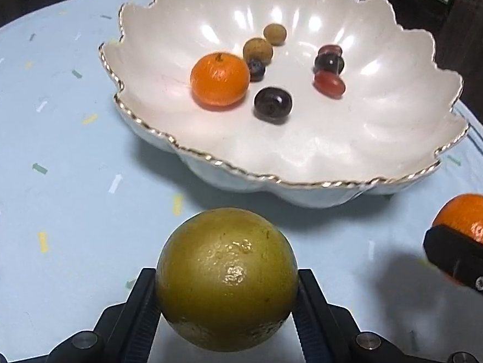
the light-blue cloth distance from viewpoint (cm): 21.1
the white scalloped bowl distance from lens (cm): 25.4
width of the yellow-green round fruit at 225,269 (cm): 4.4
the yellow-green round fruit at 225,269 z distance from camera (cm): 9.0
